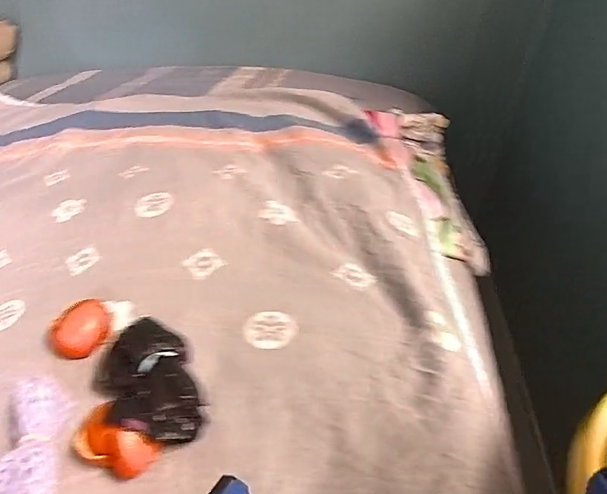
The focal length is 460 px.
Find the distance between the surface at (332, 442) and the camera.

~30.4 centimeters

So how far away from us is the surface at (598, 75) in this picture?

~91.5 centimeters

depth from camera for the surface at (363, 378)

~35.9 centimeters

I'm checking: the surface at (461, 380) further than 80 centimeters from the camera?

Nope

